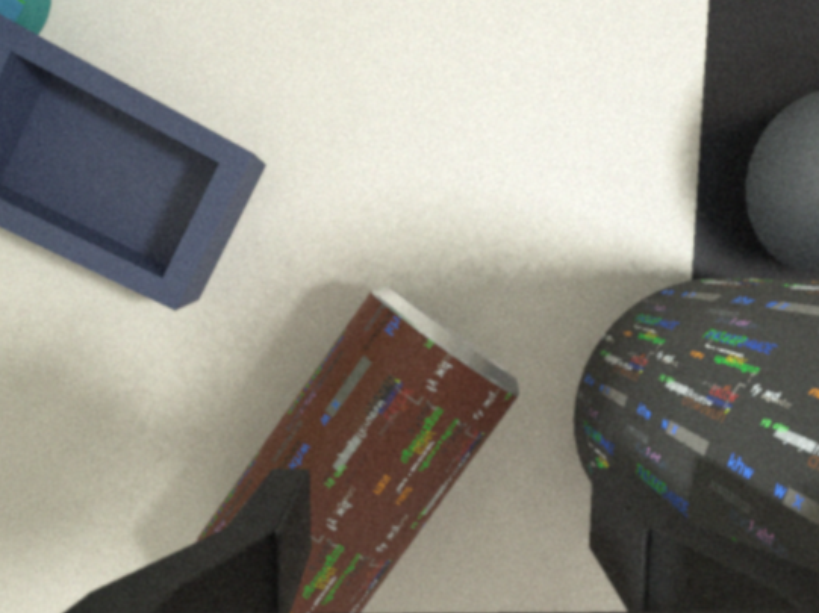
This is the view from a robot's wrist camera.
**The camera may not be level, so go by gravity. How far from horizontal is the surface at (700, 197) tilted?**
2 degrees

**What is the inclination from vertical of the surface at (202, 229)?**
90 degrees

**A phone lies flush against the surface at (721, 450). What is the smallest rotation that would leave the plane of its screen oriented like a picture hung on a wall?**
2 degrees

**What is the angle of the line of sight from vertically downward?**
10 degrees

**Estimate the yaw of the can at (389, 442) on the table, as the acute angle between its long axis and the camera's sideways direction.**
54 degrees

